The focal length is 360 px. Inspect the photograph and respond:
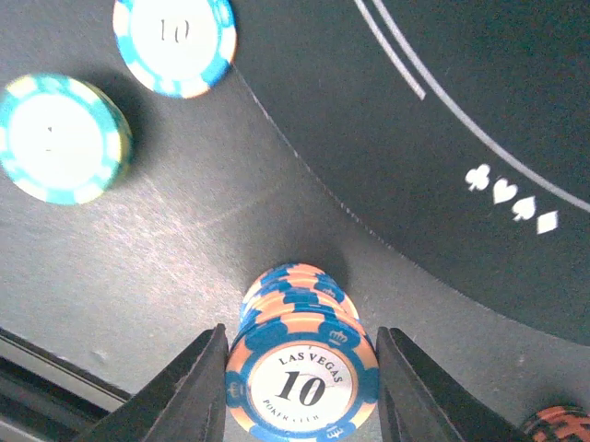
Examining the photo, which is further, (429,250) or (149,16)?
(429,250)

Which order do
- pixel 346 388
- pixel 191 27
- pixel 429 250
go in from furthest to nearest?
1. pixel 429 250
2. pixel 191 27
3. pixel 346 388

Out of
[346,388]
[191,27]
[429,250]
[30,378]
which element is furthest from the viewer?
[30,378]

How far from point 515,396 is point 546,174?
9.5cm

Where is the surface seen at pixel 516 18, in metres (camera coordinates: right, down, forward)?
(0.075, -0.067, 0.118)

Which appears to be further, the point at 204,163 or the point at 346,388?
the point at 204,163

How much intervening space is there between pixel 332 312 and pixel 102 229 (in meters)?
0.095

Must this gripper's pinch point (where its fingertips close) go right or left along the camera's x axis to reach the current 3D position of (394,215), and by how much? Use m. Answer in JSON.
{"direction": "right", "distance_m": 0.035}

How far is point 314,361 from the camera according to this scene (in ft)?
0.295

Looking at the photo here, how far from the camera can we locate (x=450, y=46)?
12.0cm

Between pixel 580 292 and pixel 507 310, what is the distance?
2.9cm

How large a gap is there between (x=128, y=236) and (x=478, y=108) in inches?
5.33

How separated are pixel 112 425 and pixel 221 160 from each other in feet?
0.310

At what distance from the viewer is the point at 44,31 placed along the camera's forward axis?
120 mm

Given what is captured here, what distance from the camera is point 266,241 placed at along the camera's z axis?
13.7 centimetres

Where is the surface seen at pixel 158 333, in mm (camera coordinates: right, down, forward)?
(-54, 45, 146)

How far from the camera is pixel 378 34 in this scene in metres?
0.119

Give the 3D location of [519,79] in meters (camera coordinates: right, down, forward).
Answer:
(0.078, -0.049, 0.123)

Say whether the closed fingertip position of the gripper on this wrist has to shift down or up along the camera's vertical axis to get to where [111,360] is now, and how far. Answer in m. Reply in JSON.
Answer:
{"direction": "down", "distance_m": 0.024}

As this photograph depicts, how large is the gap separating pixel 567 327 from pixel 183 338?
0.155 meters

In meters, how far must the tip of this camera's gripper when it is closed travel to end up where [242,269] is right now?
0.051

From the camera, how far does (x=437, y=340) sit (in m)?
0.147

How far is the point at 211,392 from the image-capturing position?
0.072m

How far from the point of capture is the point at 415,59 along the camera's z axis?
4.76 inches

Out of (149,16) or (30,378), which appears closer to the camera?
(149,16)

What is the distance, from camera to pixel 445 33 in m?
0.119

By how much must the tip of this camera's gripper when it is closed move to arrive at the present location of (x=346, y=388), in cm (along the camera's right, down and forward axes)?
(1.1, 0.9, -0.4)
